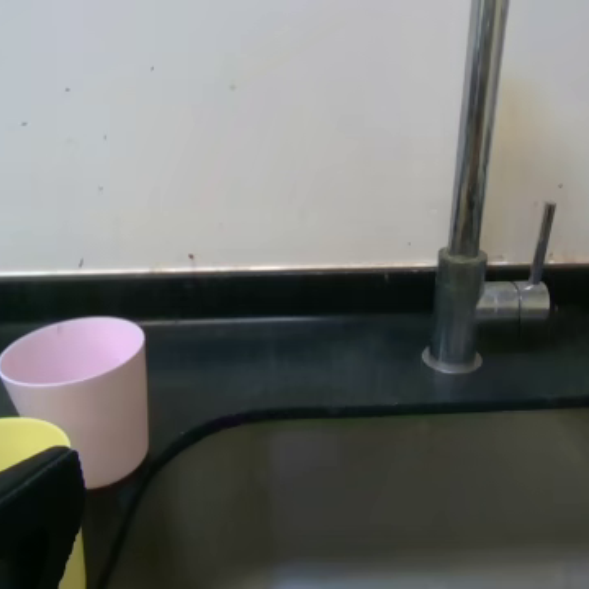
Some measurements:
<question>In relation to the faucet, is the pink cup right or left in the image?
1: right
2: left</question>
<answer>2</answer>
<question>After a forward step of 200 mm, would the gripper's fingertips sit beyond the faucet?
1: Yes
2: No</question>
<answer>2</answer>
